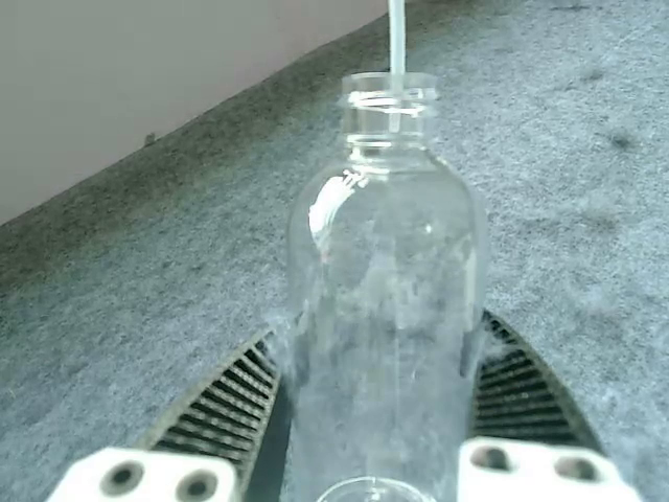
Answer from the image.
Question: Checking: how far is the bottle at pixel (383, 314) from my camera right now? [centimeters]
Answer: Approximately 10 centimetres

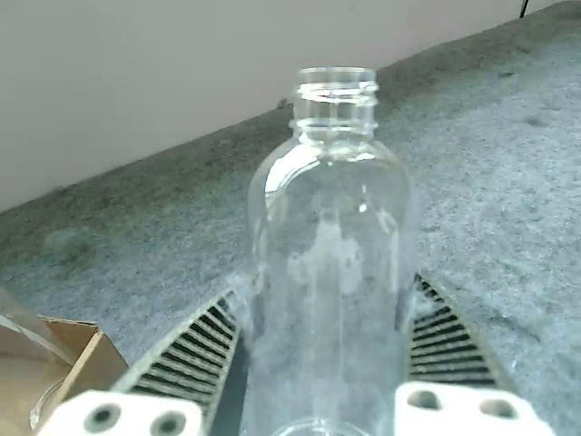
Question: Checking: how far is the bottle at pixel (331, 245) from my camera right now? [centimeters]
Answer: Approximately 10 centimetres

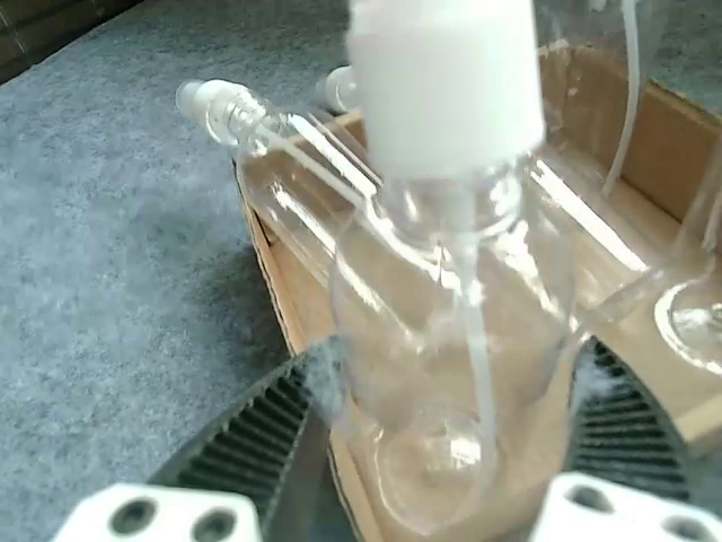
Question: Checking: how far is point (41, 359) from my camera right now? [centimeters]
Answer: Approximately 21 centimetres

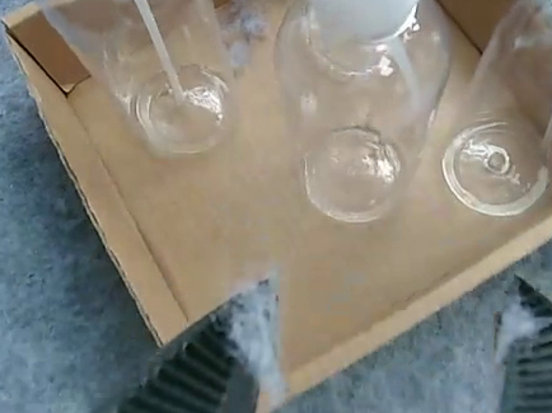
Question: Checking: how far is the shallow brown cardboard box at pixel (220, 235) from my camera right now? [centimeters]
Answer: Approximately 21 centimetres

